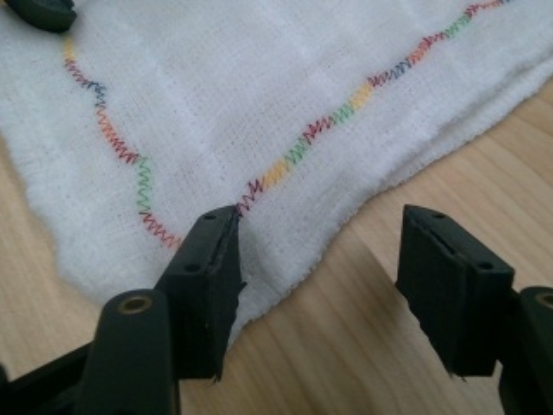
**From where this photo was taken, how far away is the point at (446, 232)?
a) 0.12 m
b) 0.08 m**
b)

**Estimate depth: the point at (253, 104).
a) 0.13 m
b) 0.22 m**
a)

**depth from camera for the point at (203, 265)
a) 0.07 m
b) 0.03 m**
a)

